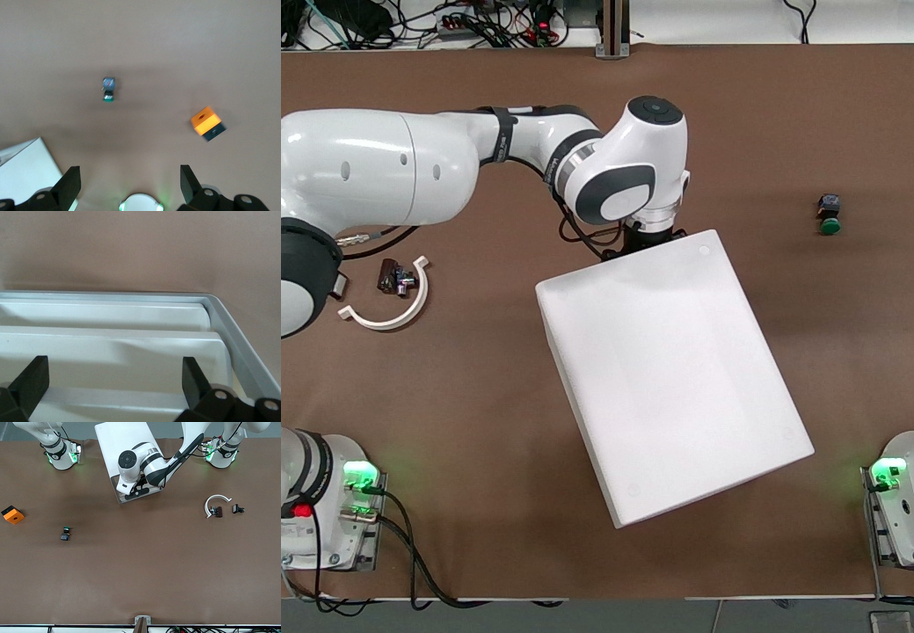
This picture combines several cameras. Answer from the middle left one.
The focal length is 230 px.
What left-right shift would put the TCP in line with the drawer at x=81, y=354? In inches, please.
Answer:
Left by 1.3 inches
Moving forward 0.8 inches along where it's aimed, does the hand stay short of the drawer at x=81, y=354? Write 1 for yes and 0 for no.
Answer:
1
